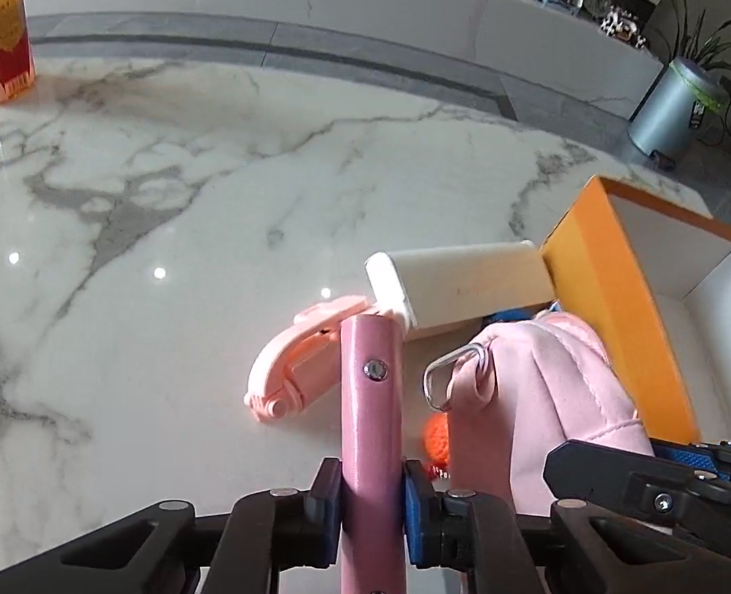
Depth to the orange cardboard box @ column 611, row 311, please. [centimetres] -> 31.9 centimetres
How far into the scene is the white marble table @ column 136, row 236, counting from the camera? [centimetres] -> 36.2 centimetres
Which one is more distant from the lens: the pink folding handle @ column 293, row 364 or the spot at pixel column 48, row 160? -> the spot at pixel column 48, row 160
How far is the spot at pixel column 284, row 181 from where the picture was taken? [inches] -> 17.1 inches
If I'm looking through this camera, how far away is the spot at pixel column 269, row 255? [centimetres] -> 38.0 centimetres
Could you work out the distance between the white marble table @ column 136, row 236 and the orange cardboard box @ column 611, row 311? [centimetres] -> 35.2 centimetres
